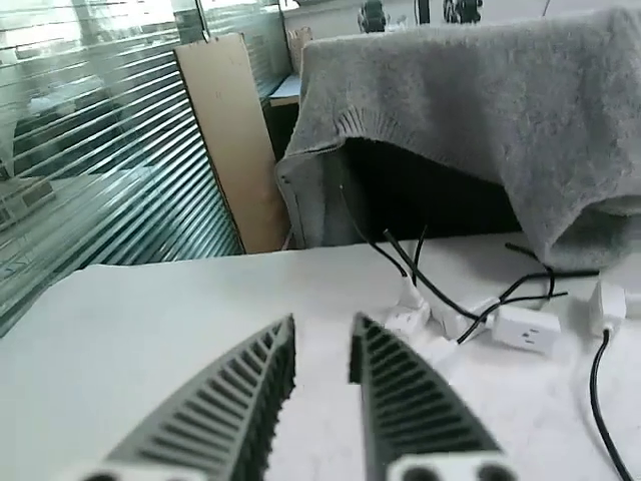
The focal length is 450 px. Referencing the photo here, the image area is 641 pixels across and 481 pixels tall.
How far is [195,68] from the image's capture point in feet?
3.271

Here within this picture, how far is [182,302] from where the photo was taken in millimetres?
547

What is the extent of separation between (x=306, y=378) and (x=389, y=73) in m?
0.311

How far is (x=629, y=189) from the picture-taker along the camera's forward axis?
37.8cm

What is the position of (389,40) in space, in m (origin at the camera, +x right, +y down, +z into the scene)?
(0.068, -0.201, 0.452)

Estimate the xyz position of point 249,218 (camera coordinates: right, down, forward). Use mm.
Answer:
(-191, -63, 1221)

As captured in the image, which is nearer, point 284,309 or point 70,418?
point 70,418

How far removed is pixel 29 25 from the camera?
72.6 centimetres

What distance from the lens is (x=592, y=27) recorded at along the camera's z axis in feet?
1.242

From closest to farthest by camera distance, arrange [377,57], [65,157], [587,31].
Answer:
[587,31] → [377,57] → [65,157]

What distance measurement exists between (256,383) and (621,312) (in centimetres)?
40.7

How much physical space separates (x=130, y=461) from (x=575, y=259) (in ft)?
1.500

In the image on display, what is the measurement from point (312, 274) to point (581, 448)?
1.063 ft

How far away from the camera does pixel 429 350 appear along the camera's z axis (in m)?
0.399

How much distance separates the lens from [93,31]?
851 millimetres

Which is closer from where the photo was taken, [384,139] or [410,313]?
[410,313]

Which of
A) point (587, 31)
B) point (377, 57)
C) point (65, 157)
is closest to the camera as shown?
point (587, 31)

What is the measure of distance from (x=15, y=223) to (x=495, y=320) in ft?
2.200

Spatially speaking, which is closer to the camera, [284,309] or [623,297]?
[623,297]

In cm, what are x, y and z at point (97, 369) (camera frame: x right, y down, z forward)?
(-22.9, 13.1, 46.8)

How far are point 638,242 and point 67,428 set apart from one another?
1.802 feet

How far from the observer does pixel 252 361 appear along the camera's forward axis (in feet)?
0.346

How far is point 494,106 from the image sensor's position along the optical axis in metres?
0.426
